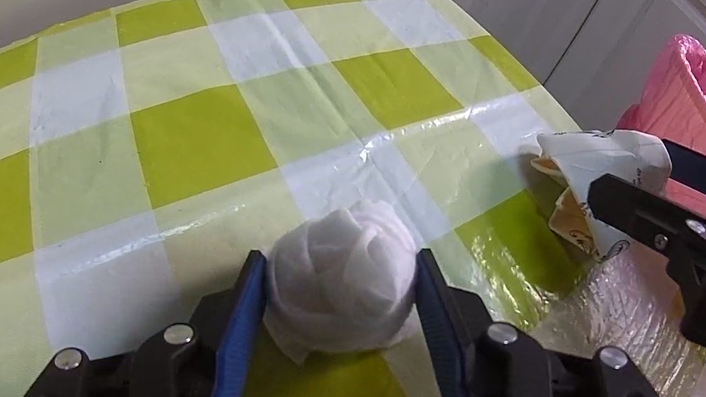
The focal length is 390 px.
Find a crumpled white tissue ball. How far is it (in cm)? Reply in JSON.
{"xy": [340, 277], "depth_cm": 10.1}
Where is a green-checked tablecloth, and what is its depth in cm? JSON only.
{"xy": [192, 136], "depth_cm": 16.5}
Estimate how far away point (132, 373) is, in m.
0.06
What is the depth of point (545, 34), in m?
0.62
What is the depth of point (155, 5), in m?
0.22
